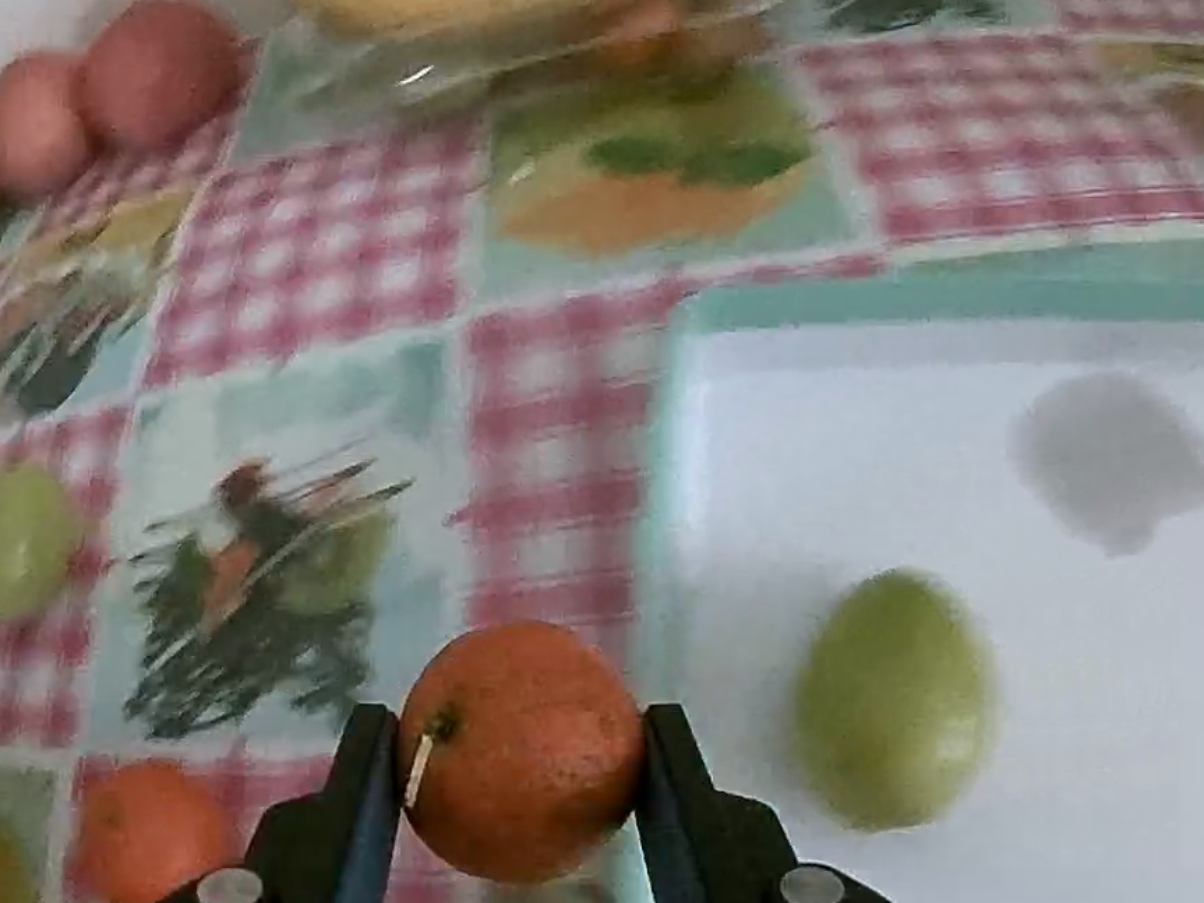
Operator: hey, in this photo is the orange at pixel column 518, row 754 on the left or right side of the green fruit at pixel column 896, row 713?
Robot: left
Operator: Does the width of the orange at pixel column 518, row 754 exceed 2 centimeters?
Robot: yes
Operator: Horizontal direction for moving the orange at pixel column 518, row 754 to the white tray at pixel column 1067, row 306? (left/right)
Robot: right
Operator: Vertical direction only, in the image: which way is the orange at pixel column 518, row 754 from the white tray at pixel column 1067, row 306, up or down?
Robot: down
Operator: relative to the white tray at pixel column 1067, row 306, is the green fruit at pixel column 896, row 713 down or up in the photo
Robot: down
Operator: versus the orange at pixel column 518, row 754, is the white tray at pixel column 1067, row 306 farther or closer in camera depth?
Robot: farther
